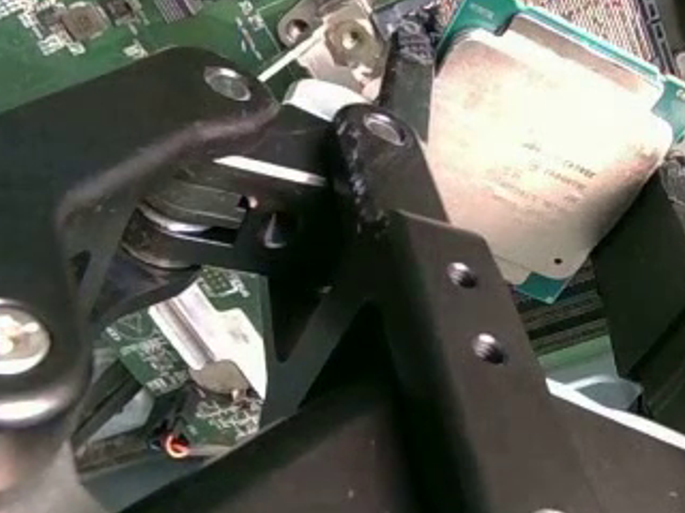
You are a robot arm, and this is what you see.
- point (255,26) vs point (536,110) nearer: Point (536,110)
- range to the cpu located at (540,120): 139 millimeters
- distance from camera to point (553,261): 153 millimeters
- Euclidean point (536,110)–the cpu located at (540,120): 2 millimeters
- point (322,9)–point (255,26) distance: 17 millimeters
- point (412,383) distance from viewpoint: 79 millimeters
